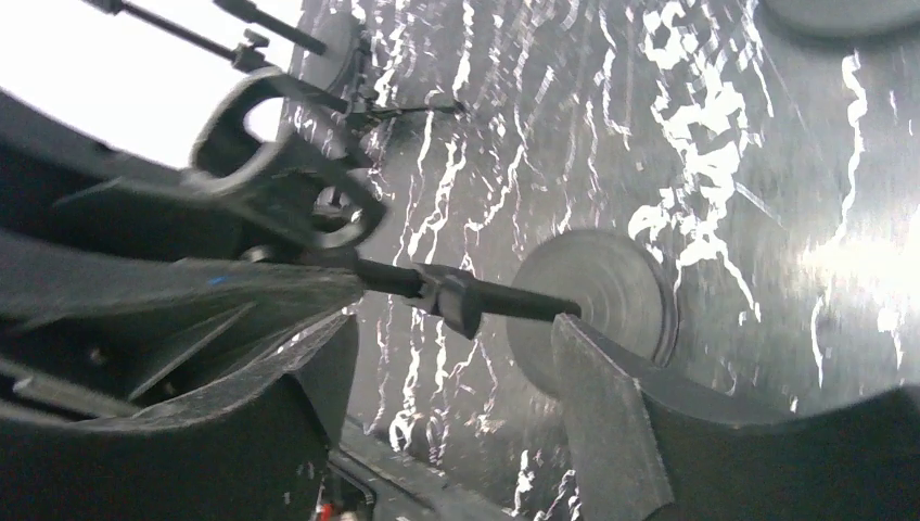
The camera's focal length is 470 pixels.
The gap from the gripper tips to the short stand located at (589, 266) is around 7 in.
